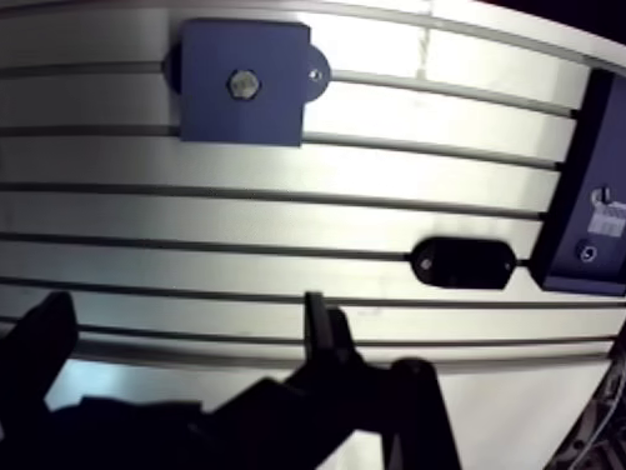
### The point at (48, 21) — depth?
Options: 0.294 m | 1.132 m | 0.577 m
0.294 m

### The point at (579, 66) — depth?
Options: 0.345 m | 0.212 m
0.345 m

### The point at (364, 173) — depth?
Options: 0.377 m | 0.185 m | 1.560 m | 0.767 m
0.377 m

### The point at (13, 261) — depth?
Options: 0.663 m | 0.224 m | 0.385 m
0.385 m

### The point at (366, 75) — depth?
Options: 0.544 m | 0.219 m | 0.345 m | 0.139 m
0.345 m

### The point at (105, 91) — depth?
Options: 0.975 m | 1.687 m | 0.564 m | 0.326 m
0.326 m

